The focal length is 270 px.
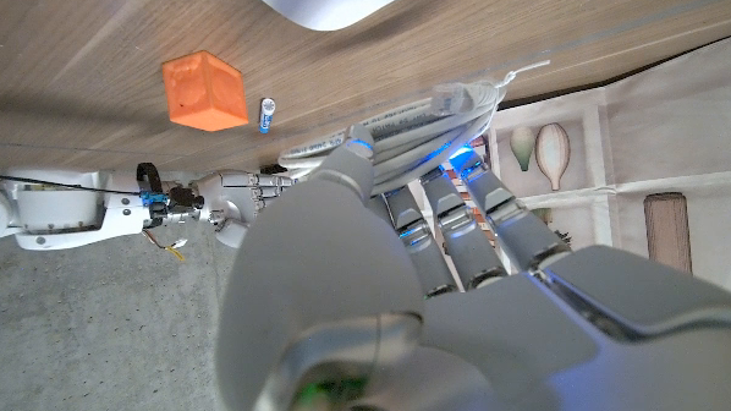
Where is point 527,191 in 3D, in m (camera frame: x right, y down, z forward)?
(0.351, -0.027, 0.581)

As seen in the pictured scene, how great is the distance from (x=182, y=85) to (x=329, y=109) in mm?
242

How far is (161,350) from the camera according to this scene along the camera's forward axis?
0.789 m

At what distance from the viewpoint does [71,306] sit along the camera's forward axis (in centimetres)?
65.2

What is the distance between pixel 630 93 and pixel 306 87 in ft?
1.906

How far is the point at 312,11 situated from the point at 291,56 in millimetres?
110

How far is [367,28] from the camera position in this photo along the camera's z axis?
0.278 m

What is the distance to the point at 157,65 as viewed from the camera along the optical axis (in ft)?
0.963

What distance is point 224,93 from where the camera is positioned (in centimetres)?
30.0

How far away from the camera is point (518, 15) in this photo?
286 mm

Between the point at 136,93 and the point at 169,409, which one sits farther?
the point at 169,409

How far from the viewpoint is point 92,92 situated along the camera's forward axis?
332mm

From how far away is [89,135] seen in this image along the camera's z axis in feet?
1.541

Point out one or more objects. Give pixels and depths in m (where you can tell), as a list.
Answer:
- coil (400, 114)
- block (204, 92): 0.283 m
- marker (267, 114): 0.426 m

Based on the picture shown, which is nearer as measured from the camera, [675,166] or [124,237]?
[675,166]

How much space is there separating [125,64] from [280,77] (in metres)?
0.151

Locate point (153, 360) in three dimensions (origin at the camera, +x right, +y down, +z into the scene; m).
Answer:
(-0.610, 0.411, 0.767)

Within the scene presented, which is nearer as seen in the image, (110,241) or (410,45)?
(410,45)
